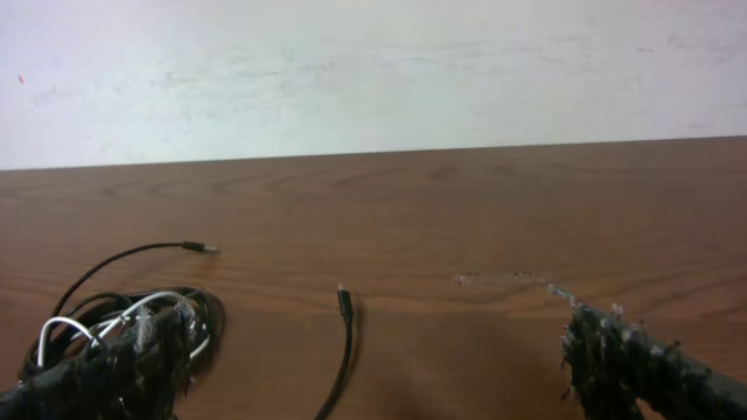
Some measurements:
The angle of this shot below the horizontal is 32 deg.
